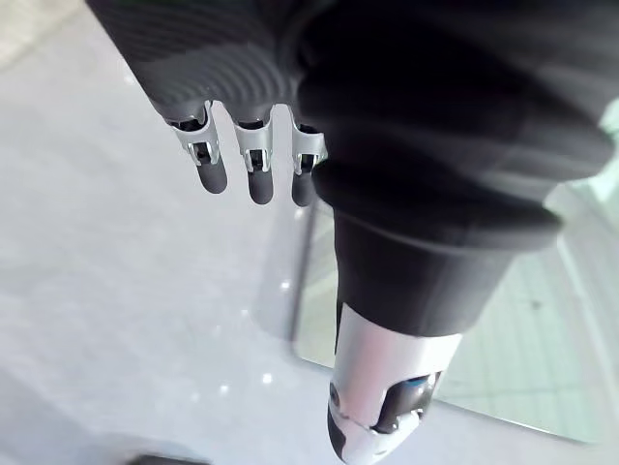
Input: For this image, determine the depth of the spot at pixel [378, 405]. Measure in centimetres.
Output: 8.6 centimetres from the camera.
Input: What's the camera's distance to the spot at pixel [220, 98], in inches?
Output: Maybe 3.4 inches.
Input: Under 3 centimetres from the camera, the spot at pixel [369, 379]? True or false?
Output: false
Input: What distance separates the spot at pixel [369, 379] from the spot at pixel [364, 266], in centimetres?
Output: Best guess: 3.8 centimetres.
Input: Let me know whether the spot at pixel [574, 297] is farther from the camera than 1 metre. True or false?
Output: false
